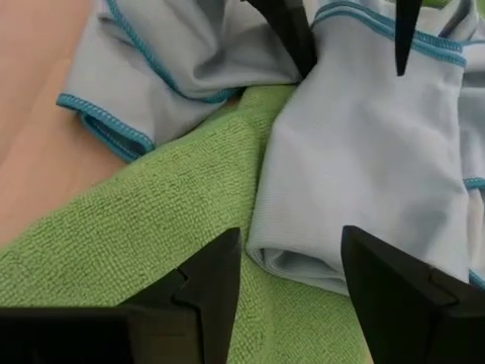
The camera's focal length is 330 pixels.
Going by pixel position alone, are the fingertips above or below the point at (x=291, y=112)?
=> The fingertips appear below the point at (x=291, y=112) in the image.
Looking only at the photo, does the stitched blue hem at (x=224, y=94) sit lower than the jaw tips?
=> No.
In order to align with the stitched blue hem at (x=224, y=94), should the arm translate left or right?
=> That's left.
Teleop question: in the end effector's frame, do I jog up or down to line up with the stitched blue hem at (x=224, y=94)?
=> Move up.
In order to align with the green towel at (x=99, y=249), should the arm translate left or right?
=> That's left.
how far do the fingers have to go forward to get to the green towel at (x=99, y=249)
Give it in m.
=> 0.017 m more.
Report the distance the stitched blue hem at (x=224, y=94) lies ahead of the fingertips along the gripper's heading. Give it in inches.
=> 4.3 in forward.
